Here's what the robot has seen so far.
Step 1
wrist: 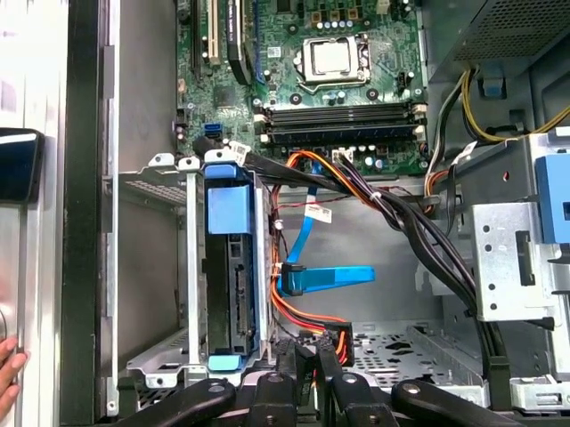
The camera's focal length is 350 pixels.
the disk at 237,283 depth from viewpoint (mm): 200
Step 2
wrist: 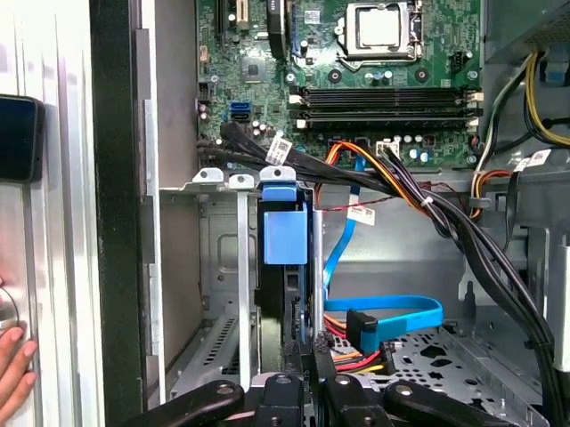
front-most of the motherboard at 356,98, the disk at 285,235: disk
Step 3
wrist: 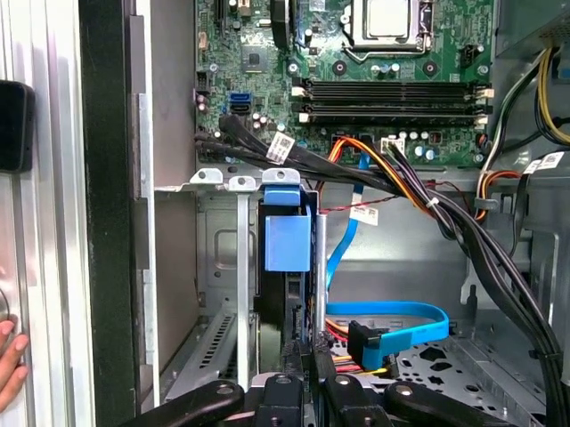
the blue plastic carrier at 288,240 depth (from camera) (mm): 164
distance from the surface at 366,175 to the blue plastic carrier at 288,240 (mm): 111
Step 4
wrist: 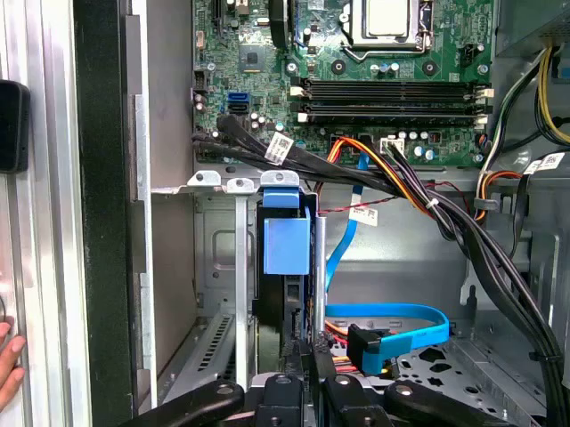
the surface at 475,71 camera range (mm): 286
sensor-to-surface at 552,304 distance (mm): 217
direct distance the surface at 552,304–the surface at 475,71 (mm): 188
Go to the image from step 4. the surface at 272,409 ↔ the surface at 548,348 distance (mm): 175
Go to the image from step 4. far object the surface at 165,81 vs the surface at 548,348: surface at 165,81
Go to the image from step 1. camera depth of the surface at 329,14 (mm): 354
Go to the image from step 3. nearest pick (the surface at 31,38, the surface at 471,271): surface at 471,271
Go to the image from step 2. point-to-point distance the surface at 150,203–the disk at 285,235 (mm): 65
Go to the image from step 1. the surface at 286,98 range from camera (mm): 347
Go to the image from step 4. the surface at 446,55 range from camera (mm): 286
